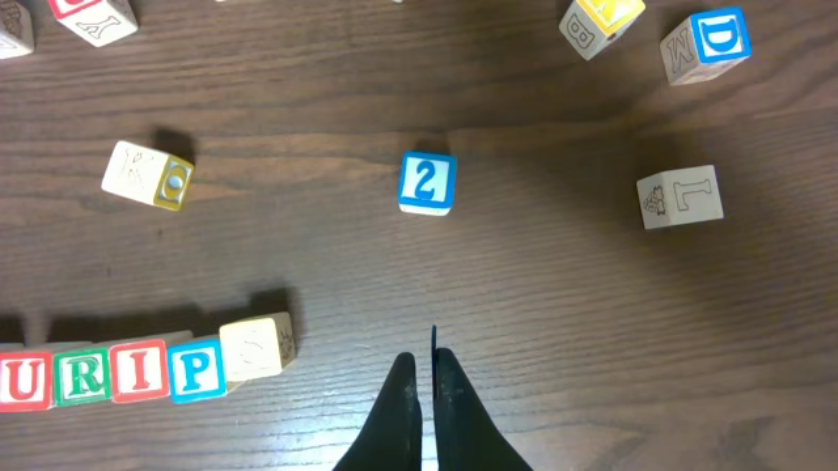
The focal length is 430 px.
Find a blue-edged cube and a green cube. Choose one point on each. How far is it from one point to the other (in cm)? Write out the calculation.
Blue-edged cube: at (197, 364), depth ≈ 22.2 cm
Green cube: at (80, 365), depth ≈ 22.2 cm
Gap across the image ≈ 6.2 cm
Depth gap = 22.2 - 22.2 = 0.0 cm
Straight-line distance = √(gap across the image² + depth gap²) = √(6.2² + 0.0²) = 6.2 cm
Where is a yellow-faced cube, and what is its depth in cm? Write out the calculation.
Location: (147, 174)
Edge pixels: (139, 200), (156, 151)
Size in the image = √((156 - 139)² + (200 - 151)²) = 52 px
Real size ≈ 2.9 cm
Depth = focal length × real size / size in the image = 430 × 2.9 / 52 = 24.0 cm
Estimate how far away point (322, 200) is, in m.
0.26
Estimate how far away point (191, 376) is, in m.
0.22
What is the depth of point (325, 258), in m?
0.26
